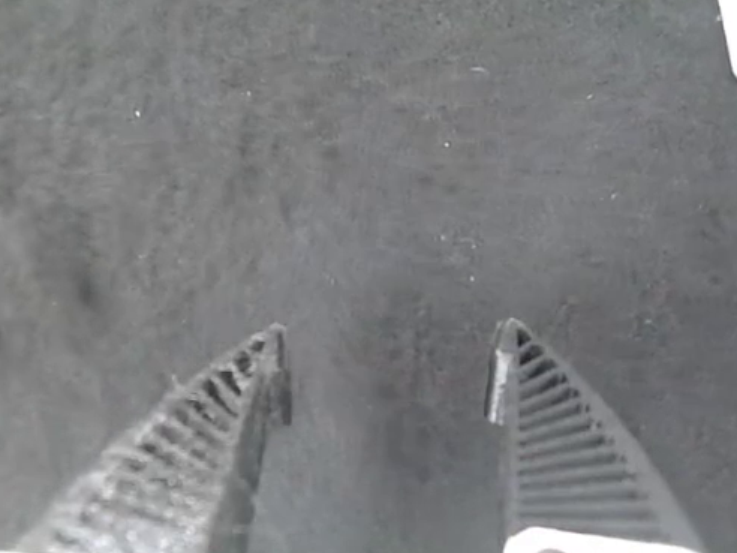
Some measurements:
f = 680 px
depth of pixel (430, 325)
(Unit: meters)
0.151 m from the camera.
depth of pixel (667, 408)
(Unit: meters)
0.147 m from the camera.
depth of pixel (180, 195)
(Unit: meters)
0.158 m from the camera.
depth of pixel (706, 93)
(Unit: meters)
0.155 m from the camera.
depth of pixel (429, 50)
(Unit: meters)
0.159 m from the camera.
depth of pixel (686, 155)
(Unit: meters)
0.153 m from the camera.
